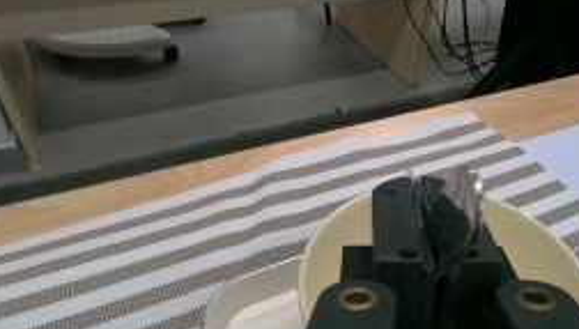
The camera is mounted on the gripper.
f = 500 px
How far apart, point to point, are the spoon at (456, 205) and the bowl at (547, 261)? ~15.3 centimetres.
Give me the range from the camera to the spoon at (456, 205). ~8.8 centimetres.
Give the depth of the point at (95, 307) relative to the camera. ~27.1 centimetres.
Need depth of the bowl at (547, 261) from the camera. ~20.9 centimetres.
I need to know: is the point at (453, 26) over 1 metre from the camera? Yes.
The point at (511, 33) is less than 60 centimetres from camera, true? No.
